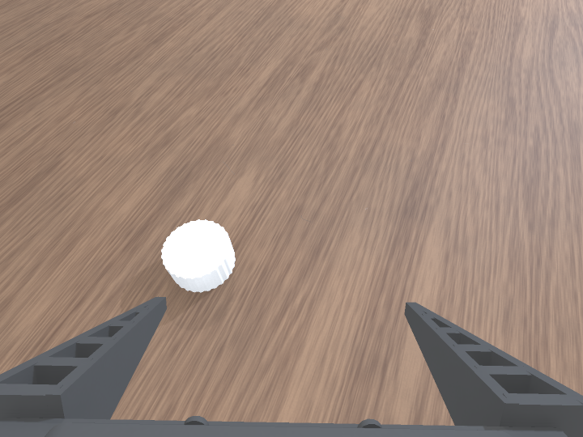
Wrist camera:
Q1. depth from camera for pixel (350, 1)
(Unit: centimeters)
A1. 37

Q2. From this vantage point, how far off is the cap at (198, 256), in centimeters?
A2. 17

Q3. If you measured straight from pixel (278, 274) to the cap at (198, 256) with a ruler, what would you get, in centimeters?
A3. 4

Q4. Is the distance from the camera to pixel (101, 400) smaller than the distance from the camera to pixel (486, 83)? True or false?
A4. True

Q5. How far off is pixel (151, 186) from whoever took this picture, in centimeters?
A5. 22

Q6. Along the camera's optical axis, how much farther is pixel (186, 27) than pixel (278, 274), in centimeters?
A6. 17

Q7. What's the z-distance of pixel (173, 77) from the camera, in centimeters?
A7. 30

